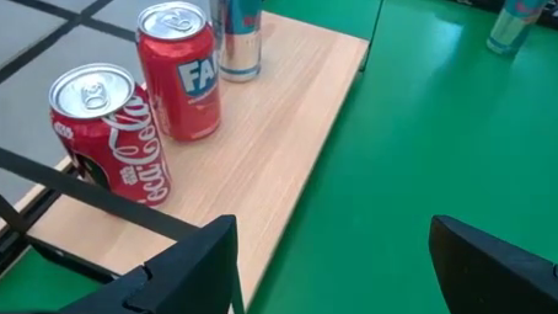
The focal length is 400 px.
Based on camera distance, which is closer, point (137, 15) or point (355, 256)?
point (355, 256)

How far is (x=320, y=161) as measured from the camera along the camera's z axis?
1.578ft

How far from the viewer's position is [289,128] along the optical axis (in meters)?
0.44

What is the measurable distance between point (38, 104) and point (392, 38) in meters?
1.61

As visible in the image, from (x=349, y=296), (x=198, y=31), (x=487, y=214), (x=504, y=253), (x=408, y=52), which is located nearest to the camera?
(x=504, y=253)

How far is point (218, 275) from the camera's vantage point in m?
0.09

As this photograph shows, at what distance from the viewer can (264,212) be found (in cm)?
37.2

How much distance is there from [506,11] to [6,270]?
71.2 cm

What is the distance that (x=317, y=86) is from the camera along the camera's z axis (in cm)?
48.0

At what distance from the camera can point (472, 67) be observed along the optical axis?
611 millimetres

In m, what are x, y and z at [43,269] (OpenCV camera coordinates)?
(-0.220, 0.105, 0.379)

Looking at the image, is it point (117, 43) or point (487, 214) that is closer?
point (487, 214)

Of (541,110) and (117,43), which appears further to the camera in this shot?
(117,43)

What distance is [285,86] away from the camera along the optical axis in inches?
18.77

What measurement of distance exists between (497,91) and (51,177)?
0.58 metres

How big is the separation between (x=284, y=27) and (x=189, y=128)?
243 millimetres

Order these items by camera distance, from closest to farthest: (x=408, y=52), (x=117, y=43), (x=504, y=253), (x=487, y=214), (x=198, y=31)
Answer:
(x=504, y=253) → (x=198, y=31) → (x=487, y=214) → (x=408, y=52) → (x=117, y=43)

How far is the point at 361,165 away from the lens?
48.2 centimetres

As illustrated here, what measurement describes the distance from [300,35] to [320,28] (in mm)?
33

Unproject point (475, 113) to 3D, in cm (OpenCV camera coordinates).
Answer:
(27.5, -6.0, 54.5)

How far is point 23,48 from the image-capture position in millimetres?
1955

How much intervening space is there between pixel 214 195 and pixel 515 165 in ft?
1.25

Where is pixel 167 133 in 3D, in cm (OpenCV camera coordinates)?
(-11.0, -2.3, 40.2)
